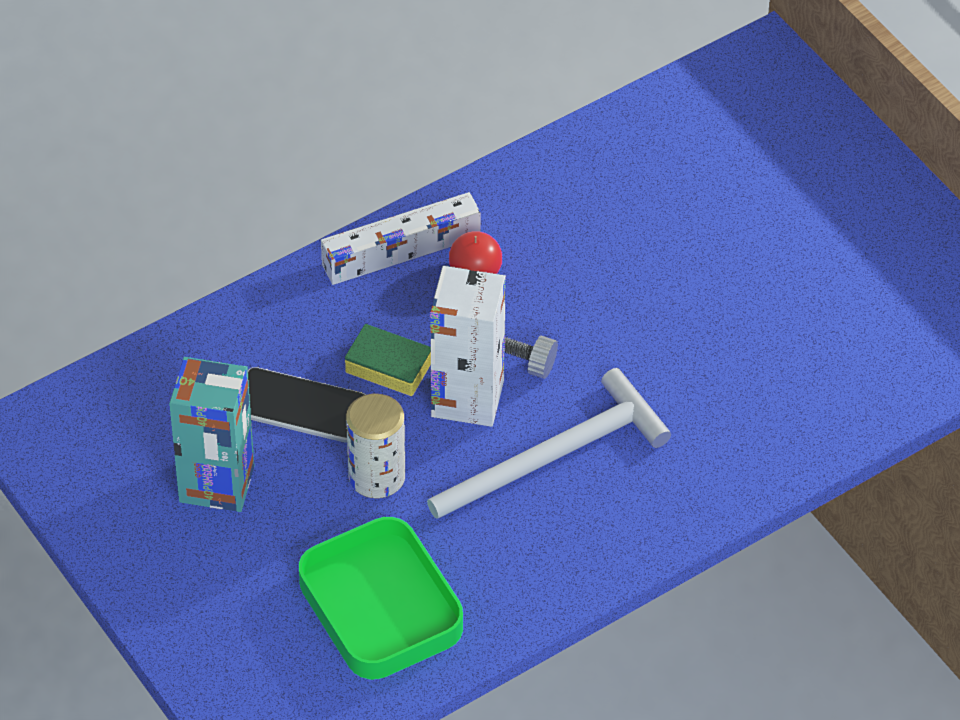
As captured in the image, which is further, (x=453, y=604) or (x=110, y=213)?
(x=110, y=213)

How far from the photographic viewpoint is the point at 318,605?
13.869 feet

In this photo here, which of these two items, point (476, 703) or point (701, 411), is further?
point (476, 703)

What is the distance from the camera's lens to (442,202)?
14.995 ft

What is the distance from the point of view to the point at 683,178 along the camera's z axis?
4661 mm

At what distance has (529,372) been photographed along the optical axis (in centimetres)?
445.0

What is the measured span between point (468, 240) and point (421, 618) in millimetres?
518

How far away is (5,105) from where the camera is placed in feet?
19.438

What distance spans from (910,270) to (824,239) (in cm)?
11.3

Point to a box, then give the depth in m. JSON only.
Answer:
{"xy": [467, 345], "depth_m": 4.308}

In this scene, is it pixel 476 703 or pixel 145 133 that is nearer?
pixel 476 703

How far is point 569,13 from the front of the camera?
238.31 inches

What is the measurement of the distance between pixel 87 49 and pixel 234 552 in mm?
1871

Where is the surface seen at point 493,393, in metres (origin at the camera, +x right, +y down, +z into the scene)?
(0.016, 0.039, 4.375)

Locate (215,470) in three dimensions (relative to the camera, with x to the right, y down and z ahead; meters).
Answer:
(-0.303, 0.126, 4.286)

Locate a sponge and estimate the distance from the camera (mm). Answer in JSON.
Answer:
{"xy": [388, 359], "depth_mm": 4443}

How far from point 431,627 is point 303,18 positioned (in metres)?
2.008

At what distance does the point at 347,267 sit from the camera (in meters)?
4.538

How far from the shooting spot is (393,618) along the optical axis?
13.938ft
